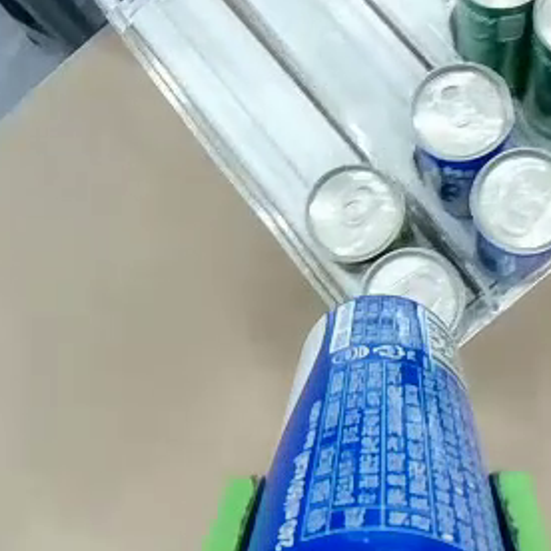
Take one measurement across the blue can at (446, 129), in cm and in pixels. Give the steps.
Physical size ≈ 4.6 cm
Endpoints: (412, 110), (494, 155)
Size in the image = √((494 − 412)² + (155 − 110)²) = 94 px
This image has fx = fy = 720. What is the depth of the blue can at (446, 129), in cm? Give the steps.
Distance = focal length × physical size / size in the image = 720 × 4.6 / 94 = 35.2 cm
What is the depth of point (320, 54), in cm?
50.2
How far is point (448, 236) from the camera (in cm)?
45.4
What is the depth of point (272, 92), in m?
0.50
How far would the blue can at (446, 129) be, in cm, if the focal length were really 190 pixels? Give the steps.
Distance = focal length × physical size / size in the image = 190 × 4.6 / 94 = 9.3 cm
